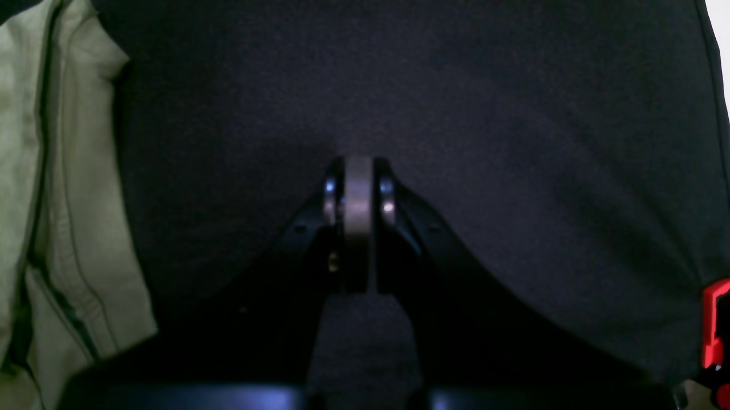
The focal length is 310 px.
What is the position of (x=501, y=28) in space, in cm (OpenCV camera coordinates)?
(6.9, -9.0, 15.9)

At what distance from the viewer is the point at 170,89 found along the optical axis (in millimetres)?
137

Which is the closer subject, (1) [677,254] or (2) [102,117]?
(2) [102,117]

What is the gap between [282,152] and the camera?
0.14 metres

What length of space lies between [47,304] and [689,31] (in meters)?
0.36

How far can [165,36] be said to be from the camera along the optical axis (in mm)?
136

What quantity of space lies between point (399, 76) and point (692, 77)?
0.17 metres

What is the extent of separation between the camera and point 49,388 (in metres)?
0.13

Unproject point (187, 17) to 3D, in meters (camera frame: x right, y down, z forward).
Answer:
(-0.079, -0.083, 0.137)

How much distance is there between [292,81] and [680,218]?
0.754 feet

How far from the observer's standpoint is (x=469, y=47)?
157 millimetres

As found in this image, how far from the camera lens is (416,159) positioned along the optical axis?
15.5 centimetres

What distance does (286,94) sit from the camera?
0.14 meters

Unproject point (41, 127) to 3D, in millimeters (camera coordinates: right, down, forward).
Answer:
(-134, -32, 127)

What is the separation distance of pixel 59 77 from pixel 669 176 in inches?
12.10

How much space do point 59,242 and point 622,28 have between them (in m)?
0.30

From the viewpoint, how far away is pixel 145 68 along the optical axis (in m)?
0.14

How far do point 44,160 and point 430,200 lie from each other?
0.17m

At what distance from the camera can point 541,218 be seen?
6.56 inches
